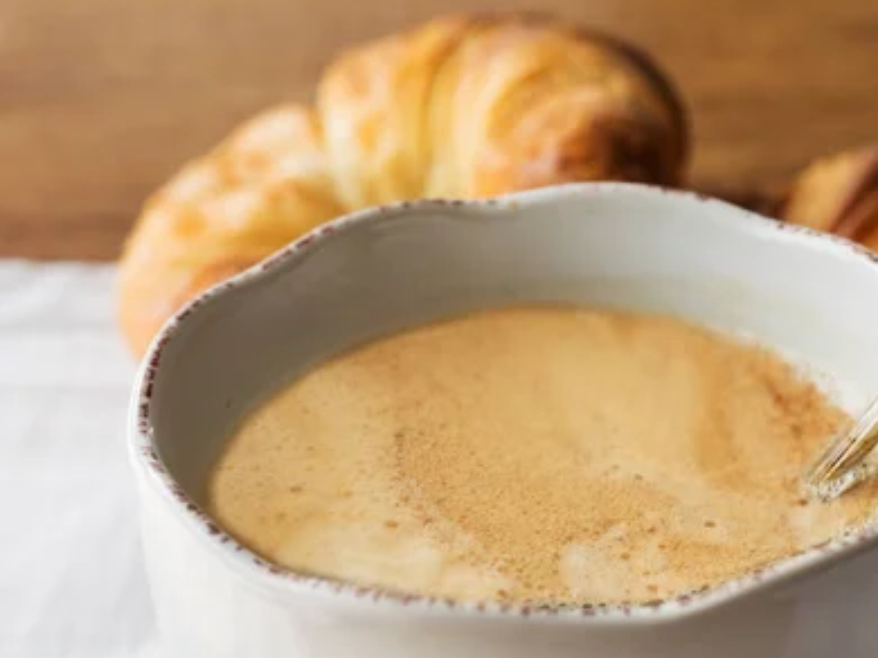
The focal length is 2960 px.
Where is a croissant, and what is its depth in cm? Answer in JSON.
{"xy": [406, 147], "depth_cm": 56.8}
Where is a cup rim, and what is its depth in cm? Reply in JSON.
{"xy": [534, 609], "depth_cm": 33.6}
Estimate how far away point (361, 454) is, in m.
0.394
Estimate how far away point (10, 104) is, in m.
0.672
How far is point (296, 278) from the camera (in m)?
0.407
